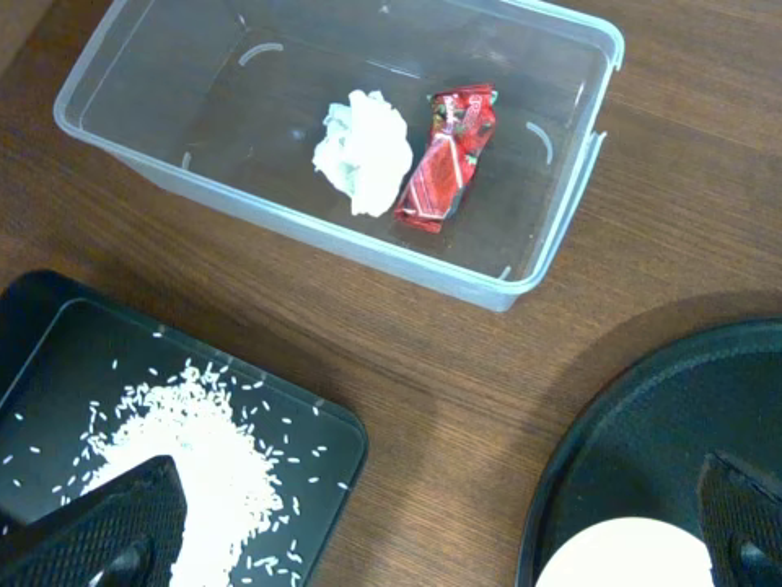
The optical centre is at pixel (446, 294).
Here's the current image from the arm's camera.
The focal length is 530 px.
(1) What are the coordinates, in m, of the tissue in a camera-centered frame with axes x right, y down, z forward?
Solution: (-0.057, -0.098, 0.373)
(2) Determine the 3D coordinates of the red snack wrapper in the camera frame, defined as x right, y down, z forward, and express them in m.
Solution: (0.015, -0.140, 0.394)
